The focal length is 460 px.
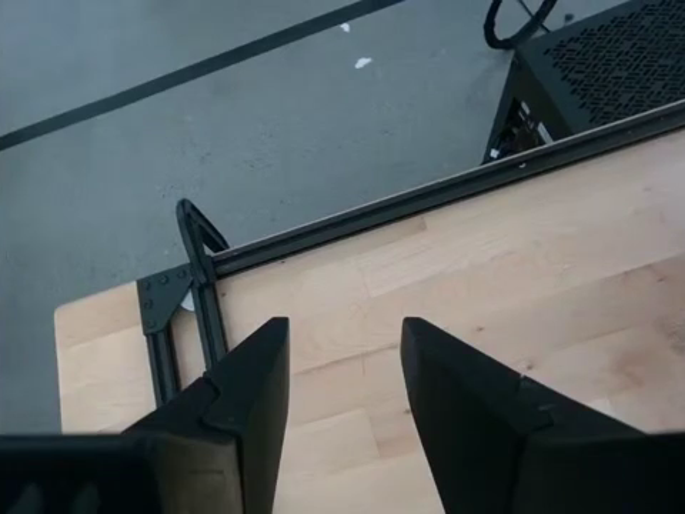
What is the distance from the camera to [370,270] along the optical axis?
1.513ft

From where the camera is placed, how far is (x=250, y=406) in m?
0.064

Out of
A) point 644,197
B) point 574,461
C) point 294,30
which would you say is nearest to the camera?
point 574,461

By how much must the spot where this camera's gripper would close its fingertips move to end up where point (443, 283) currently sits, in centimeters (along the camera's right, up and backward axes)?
(9.3, -0.5, -33.8)

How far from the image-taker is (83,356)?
46.7 centimetres

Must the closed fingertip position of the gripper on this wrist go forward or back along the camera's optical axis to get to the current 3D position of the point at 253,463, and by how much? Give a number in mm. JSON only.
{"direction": "back", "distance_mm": 44}

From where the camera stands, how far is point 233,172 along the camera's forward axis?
1.550m

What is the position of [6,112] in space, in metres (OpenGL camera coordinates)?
(-1.400, 0.605, -1.806)

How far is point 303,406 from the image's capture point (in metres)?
0.427

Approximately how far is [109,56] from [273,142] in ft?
2.876

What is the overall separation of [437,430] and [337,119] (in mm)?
1556

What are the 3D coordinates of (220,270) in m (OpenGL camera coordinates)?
(-0.127, -0.014, -0.469)

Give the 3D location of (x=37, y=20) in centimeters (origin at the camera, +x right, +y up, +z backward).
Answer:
(-136.9, 106.3, -196.1)

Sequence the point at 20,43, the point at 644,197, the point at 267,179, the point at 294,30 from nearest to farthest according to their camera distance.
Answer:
the point at 644,197
the point at 267,179
the point at 294,30
the point at 20,43

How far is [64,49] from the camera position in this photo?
1.872m

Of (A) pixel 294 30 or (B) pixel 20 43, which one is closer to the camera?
(A) pixel 294 30

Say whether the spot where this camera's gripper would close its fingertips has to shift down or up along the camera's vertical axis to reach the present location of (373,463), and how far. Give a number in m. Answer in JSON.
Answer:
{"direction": "down", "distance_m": 0.160}

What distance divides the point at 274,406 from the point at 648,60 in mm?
970

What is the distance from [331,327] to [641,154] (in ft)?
1.119

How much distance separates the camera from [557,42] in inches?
33.40

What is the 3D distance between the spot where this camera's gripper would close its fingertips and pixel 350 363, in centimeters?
33.4

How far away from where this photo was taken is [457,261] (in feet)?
1.487

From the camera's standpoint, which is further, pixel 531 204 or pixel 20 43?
pixel 20 43

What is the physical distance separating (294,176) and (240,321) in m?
1.100

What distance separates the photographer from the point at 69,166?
166.4 centimetres

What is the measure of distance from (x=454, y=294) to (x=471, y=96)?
1243mm

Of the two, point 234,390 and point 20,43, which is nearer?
point 234,390
